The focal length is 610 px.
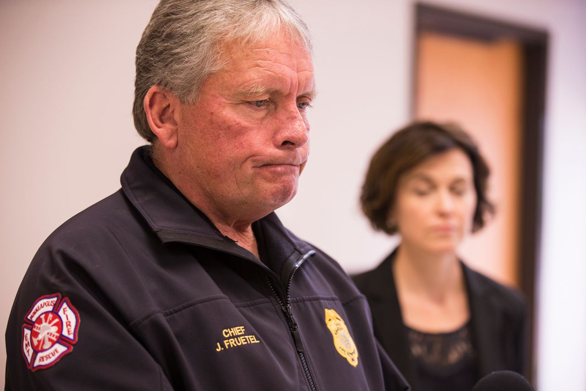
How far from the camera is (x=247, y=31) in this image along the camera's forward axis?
1.13m

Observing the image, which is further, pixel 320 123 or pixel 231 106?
pixel 320 123

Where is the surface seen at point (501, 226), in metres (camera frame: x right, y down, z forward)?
(1.35, 0.20, 3.91)

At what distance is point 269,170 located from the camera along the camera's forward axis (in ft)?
3.77

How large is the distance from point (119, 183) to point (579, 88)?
3.29 m

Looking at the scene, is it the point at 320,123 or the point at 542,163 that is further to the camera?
the point at 542,163

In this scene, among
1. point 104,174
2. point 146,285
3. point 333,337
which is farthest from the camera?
point 104,174

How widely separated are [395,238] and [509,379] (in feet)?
6.26

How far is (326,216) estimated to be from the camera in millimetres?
2838

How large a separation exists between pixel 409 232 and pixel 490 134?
1.90 m

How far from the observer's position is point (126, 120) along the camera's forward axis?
191 centimetres

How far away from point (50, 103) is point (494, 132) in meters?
2.86

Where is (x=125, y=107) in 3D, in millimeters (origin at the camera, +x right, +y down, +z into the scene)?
(-528, -276, 1903)

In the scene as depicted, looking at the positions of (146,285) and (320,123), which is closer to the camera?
(146,285)

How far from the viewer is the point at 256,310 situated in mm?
1123

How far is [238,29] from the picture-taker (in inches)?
44.4

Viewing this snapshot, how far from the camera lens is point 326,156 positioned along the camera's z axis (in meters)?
2.82

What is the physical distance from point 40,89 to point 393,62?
1.85 metres

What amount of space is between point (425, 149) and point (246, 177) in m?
1.15

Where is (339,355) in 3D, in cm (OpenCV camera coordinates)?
(9, 32, 122)

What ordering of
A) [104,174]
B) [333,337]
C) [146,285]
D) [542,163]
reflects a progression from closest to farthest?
[146,285]
[333,337]
[104,174]
[542,163]

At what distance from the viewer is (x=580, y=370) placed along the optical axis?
4.07 meters

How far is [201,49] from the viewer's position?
3.68 ft
